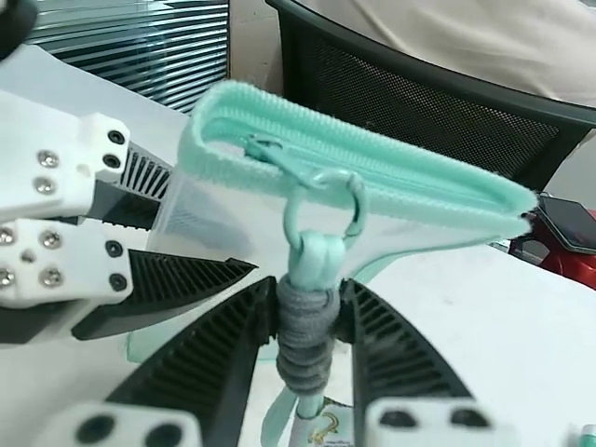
Q1. Which is nearer in depth, the point at column 532, row 23 or the point at column 117, row 371?
A1. The closer one is the point at column 117, row 371.

Q2. Which is nearer in depth, the point at column 18, row 86 or the point at column 174, row 369?
A2. The closer one is the point at column 174, row 369.

Q3. Which is nearer in depth, the point at column 277, row 311 or the point at column 227, row 366?
A3. The closer one is the point at column 227, row 366.

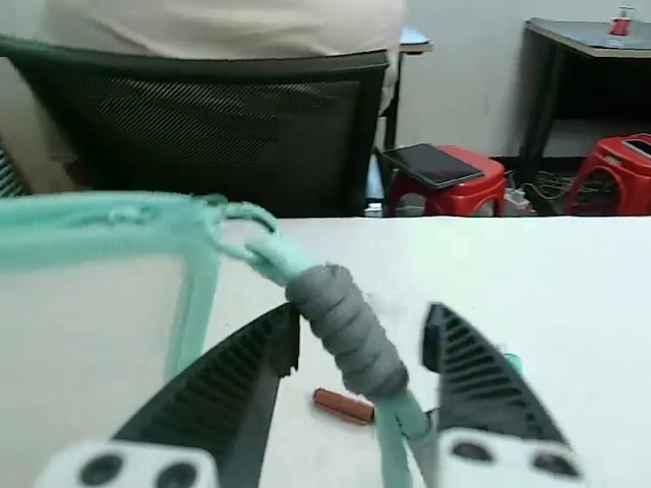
Q4. Which is nearer in depth, the point at column 516, row 142 or the grey knot at column 347, row 336?
A4. The closer one is the grey knot at column 347, row 336.

Q5. Which is nearer in depth, the point at column 487, row 316 or the point at column 604, row 123?
A5. The closer one is the point at column 487, row 316.

Q6. Which is nearer in depth, the point at column 622, row 81 or the point at column 602, row 441?
A6. The closer one is the point at column 602, row 441.

